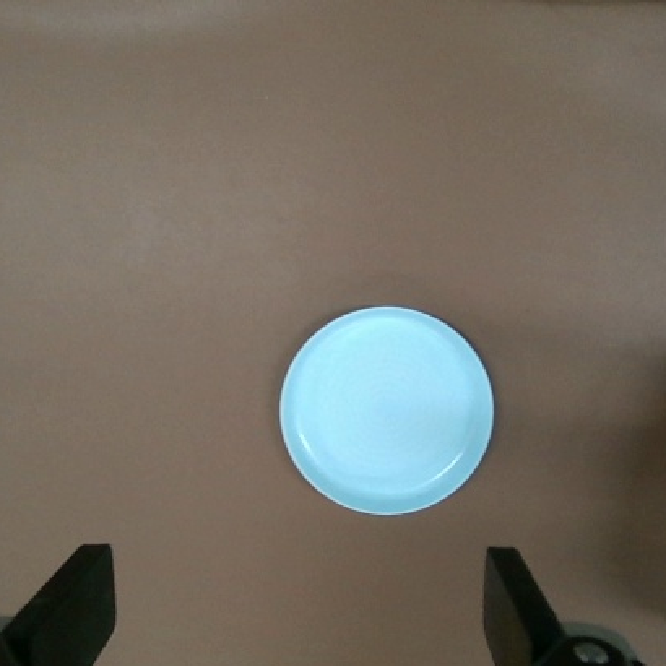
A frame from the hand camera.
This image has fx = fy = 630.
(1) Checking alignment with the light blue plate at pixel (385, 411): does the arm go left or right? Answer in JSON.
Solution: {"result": "right"}
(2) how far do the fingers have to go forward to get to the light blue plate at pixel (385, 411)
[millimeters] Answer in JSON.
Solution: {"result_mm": 401}
